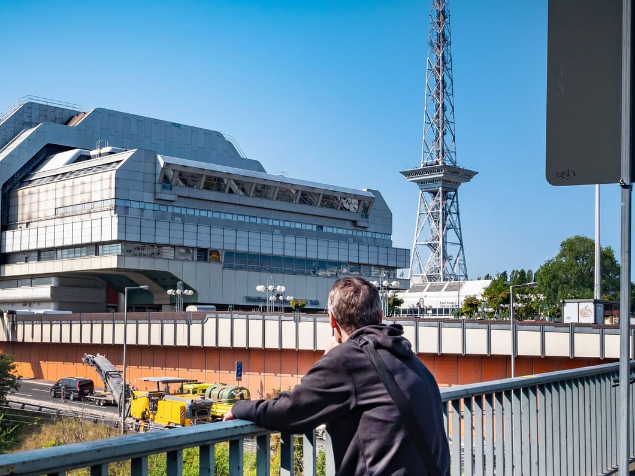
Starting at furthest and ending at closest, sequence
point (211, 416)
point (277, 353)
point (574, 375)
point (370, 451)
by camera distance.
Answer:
point (277, 353) → point (211, 416) → point (574, 375) → point (370, 451)

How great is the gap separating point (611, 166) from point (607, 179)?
0.08 meters

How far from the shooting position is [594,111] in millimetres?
4901

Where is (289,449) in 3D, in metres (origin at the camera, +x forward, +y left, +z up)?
(3.60, 0.12, -0.94)

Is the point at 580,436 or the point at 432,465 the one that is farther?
the point at 580,436

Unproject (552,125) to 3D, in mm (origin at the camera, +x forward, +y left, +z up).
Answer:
(4939, -1356, 647)

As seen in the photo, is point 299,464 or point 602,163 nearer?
point 602,163

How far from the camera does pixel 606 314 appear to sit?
49417 mm

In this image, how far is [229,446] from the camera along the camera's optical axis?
11.2ft

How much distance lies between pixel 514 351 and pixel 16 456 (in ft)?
117

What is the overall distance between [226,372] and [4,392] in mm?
13650

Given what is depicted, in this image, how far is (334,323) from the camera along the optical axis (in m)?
3.38

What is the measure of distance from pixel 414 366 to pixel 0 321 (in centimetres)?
6851

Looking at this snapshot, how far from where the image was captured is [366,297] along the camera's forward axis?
135 inches

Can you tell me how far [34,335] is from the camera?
209 ft

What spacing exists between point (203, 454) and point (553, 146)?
2853mm

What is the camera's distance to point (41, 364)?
65.4m

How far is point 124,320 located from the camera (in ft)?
180

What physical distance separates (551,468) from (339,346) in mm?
3587

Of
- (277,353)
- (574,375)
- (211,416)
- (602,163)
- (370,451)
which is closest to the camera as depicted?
(370,451)

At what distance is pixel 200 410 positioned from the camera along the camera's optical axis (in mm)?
36298

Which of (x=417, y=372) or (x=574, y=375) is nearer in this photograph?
(x=417, y=372)

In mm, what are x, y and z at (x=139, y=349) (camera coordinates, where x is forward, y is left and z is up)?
(57933, 12763, -8013)
